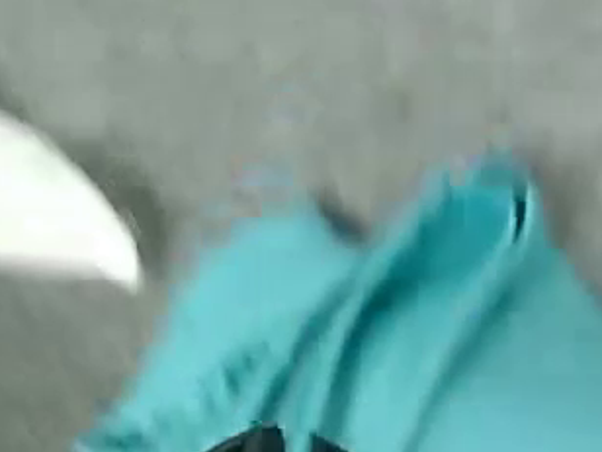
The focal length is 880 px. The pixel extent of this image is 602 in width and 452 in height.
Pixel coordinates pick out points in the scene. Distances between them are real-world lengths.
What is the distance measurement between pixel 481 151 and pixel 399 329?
5.5 centimetres

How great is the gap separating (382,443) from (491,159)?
83 millimetres

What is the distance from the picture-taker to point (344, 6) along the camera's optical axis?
258 mm

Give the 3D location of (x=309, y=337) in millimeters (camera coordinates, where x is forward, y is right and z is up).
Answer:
(233, 2, -30)

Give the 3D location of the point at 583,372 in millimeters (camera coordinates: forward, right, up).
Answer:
(230, 76, -39)

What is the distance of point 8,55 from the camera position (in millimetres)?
267

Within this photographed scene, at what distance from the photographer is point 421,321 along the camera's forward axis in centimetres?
23.3

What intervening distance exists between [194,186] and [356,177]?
0.151ft

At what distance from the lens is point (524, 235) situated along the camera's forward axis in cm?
23.3

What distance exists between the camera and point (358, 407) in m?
0.231

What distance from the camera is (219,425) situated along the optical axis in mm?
232

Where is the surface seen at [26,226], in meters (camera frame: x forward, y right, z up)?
(0.250, -0.076, 0.000)

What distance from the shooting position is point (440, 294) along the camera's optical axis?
0.233 m

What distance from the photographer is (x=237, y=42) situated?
0.260 m

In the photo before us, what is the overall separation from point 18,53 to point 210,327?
10.0 cm

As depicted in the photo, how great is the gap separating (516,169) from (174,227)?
0.097 meters

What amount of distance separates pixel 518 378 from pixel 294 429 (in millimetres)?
62

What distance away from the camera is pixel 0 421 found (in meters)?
0.248
